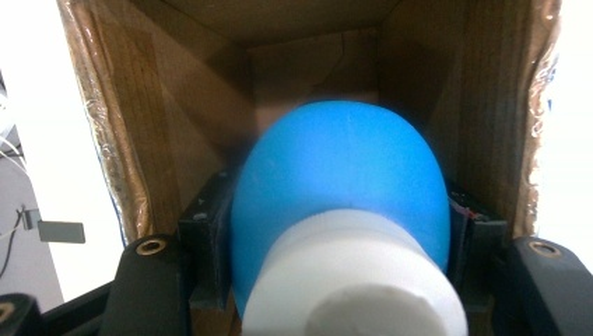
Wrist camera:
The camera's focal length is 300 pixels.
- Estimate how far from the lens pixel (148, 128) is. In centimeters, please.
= 9.3
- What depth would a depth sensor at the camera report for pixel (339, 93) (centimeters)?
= 23.5
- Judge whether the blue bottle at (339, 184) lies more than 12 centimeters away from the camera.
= nope
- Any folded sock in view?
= nope
